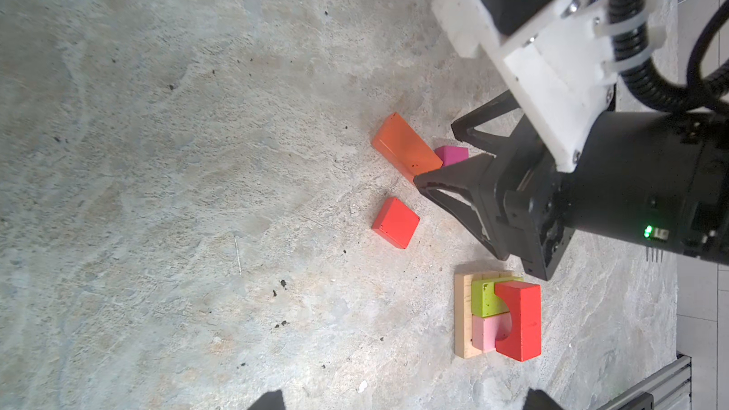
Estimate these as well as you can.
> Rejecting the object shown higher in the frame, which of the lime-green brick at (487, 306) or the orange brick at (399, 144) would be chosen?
the lime-green brick
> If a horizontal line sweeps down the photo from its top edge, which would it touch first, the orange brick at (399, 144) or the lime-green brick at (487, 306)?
the orange brick
